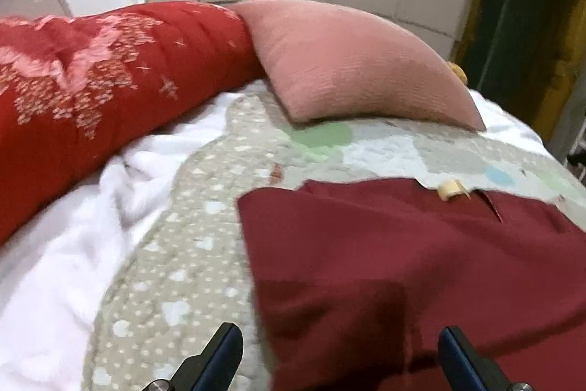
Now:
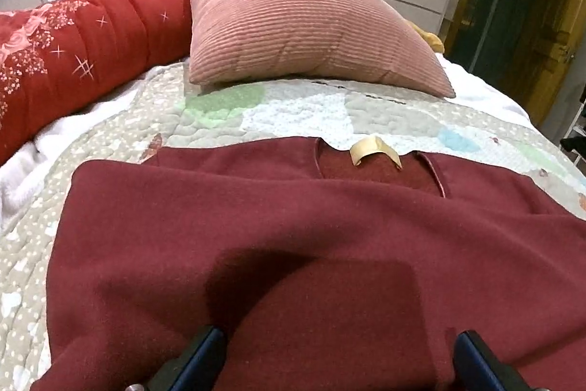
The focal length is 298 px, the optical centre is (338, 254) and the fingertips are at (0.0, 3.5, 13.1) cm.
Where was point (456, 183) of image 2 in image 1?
[508, 214]
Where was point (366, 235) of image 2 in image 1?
[474, 259]
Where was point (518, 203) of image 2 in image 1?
[549, 226]
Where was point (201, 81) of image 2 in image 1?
[301, 118]
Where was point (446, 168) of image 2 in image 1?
[500, 203]
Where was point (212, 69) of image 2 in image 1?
[312, 109]
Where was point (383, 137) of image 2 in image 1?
[454, 178]
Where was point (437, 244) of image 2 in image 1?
[515, 265]
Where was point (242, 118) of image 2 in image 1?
[342, 155]
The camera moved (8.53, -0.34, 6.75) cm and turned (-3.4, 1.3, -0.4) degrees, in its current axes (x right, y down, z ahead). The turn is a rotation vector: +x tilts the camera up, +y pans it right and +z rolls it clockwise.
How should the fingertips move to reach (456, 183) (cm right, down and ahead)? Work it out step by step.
Same point in image 1: (508, 214)
Lens distortion: too large to triangulate
Estimated depth ~ 21.9 cm
Right of the camera ~ 9.4 cm
Down from the camera ~ -5.6 cm
From the fingertips = (right, down, depth) - fingertips = (9.4, -5.6, 21.9) - (0.0, 3.5, 13.1) = (9.4, -9.1, 8.8) cm
Between the fingers? no
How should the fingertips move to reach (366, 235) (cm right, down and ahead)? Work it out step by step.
Same point in image 1: (474, 259)
Lens distortion: too large to triangulate
Estimated depth ~ 14.5 cm
Right of the camera = (x - centre x) * depth / focal length = (366 - 338) * 14.5 / 298 = 1.4 cm
Down from the camera = (y - centre y) * depth / focal length = (235 - 254) * 14.5 / 298 = -0.9 cm
From the fingertips = (right, down, depth) - fingertips = (1.4, -0.9, 14.5) - (0.0, 3.5, 13.1) = (1.4, -4.4, 1.4) cm
Between the fingers? no
